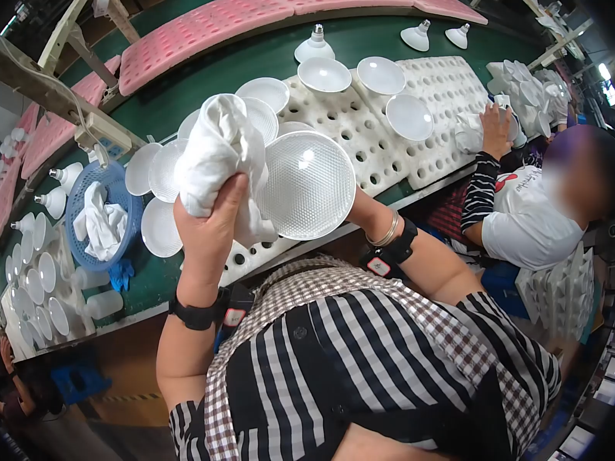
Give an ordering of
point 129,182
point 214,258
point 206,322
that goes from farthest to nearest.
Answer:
point 129,182 → point 206,322 → point 214,258

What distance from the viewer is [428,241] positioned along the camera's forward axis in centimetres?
32.4

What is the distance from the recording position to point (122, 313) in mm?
470

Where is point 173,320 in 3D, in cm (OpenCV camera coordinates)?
(-16.3, 11.1, 24.1)

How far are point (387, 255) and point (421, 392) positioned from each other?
0.246 metres

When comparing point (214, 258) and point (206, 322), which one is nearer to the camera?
point (214, 258)

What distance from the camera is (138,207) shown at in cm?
45.6

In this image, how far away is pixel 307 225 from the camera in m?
0.258

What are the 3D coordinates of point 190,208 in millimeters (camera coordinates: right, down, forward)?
(-101, -19, 186)

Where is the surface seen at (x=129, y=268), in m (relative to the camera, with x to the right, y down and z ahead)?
(-0.456, 0.100, 0.475)

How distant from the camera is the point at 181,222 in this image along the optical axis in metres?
0.197

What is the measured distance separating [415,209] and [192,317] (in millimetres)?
808

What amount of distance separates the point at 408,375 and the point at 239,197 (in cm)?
20.9

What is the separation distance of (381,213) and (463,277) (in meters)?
0.160

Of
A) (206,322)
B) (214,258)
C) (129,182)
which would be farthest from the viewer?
(129,182)

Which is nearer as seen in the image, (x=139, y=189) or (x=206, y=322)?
(x=206, y=322)

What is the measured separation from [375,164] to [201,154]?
1.430 ft

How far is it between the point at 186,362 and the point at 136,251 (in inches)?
15.62

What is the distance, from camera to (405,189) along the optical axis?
55.5cm

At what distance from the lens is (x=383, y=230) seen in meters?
0.327

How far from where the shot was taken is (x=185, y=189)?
6.97 inches

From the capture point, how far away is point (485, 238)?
1.494 feet
